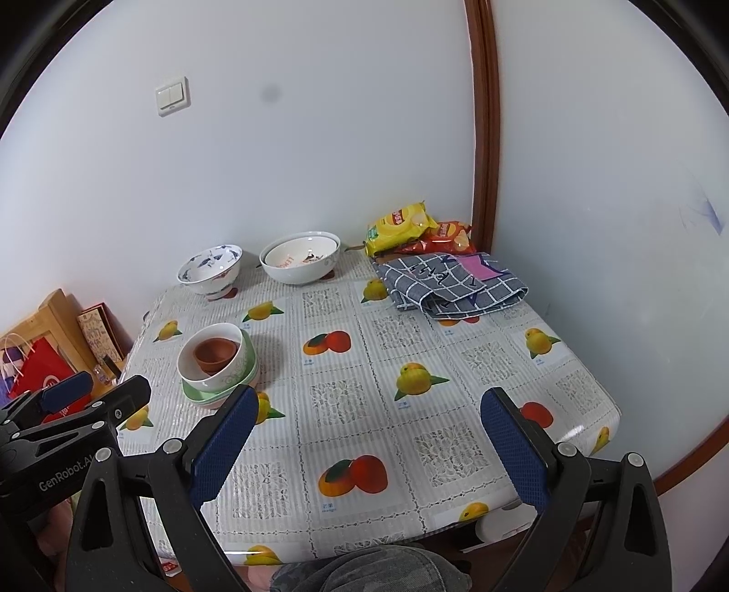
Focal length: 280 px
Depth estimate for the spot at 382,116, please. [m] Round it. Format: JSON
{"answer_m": 0.58}

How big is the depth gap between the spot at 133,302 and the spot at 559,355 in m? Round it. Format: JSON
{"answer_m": 0.26}

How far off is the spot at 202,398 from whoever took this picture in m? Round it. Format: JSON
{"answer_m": 0.34}

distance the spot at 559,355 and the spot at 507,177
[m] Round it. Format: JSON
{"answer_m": 0.50}

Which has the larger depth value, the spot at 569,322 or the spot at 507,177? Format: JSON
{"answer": "spot at 507,177"}

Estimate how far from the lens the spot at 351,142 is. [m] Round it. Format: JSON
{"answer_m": 0.61}

